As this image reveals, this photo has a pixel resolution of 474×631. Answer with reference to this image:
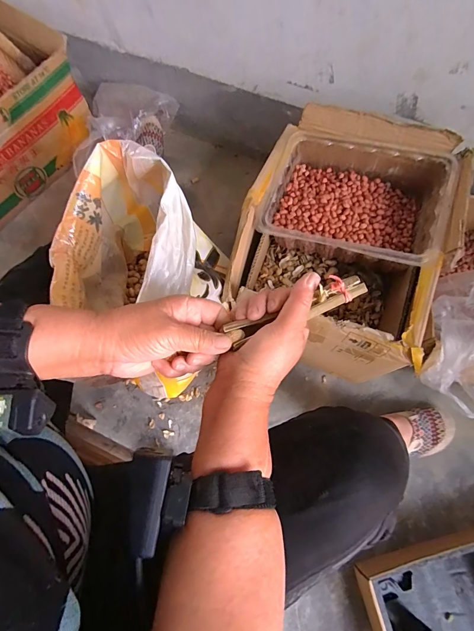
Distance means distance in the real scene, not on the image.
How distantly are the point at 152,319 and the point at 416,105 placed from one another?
0.739 m

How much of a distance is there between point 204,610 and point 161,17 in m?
1.014

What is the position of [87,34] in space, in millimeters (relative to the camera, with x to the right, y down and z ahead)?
(-387, -730, 875)

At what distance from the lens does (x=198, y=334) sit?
0.300 m

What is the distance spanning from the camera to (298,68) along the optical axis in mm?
714

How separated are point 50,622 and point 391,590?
71.0cm

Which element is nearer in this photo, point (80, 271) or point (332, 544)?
point (332, 544)

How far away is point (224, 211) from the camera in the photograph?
36.85 inches

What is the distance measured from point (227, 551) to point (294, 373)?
0.587 meters

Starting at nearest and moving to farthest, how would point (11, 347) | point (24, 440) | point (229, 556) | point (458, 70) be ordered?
point (229, 556), point (11, 347), point (24, 440), point (458, 70)

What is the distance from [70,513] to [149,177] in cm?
46.0

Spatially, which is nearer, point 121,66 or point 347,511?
point 347,511

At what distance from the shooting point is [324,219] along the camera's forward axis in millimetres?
663

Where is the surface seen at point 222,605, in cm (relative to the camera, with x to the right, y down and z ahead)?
(-0.9, 18.5, 21.5)

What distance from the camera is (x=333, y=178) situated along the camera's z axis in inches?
27.90

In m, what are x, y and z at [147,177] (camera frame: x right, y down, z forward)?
(-0.141, -0.218, 0.532)

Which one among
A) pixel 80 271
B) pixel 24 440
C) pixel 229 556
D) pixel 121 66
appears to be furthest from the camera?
pixel 121 66

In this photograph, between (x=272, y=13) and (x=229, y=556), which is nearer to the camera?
(x=229, y=556)

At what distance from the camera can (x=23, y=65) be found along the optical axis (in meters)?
0.829

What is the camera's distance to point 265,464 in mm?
272

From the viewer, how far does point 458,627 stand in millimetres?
643

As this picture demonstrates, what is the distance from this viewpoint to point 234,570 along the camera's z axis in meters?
0.225

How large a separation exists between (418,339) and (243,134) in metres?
0.721
